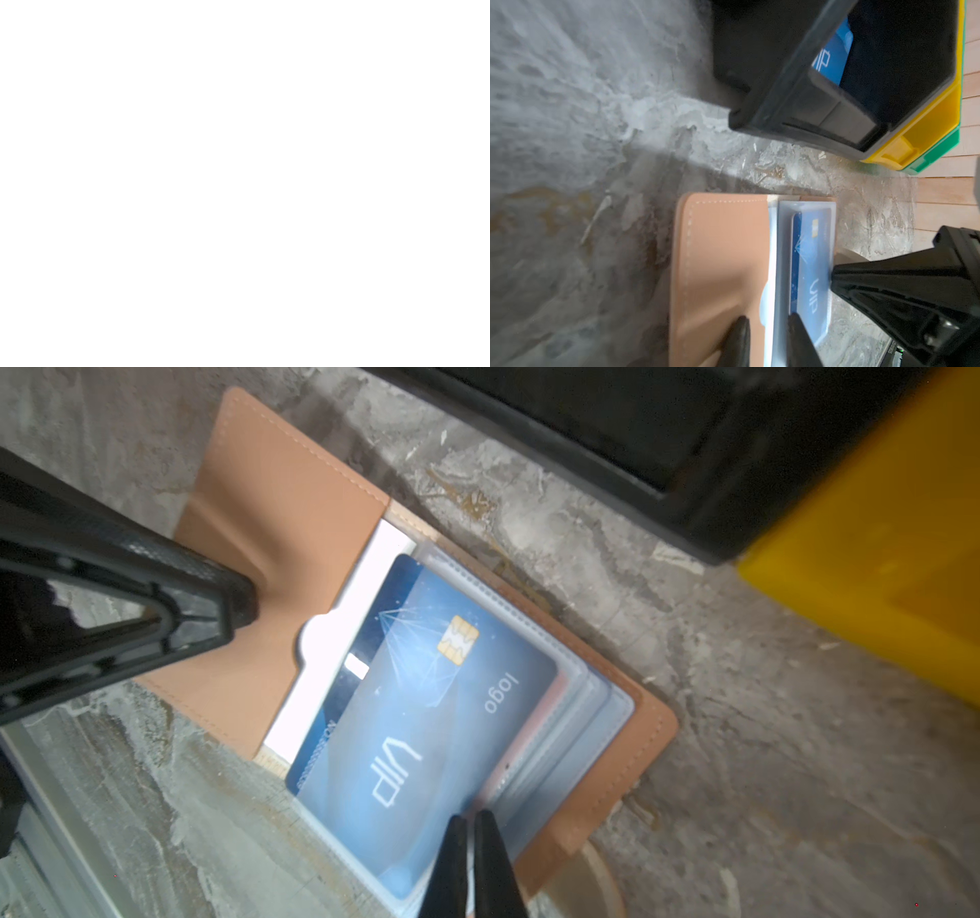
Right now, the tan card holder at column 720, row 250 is 4 centimeters from the gripper tips.
